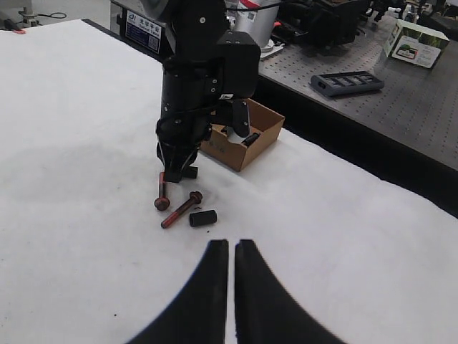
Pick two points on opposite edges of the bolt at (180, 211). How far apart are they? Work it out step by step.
True span ≈ 7.5 cm
Edges: (164, 228), (200, 192)
Span in pixels = sqrt((200 - 164)^2 + (228 - 192)^2) = 51 px
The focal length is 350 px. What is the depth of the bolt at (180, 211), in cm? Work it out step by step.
Depth = focal length * true span / span in pixels = 350 * 7.5 / 51 = 51.5 cm
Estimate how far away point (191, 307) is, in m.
0.075
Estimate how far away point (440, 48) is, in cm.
107.1
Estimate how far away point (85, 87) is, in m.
0.682
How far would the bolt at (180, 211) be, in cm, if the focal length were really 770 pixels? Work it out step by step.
Depth = focal length * true span / span in pixels = 770 * 7.5 / 51 = 113.2 cm
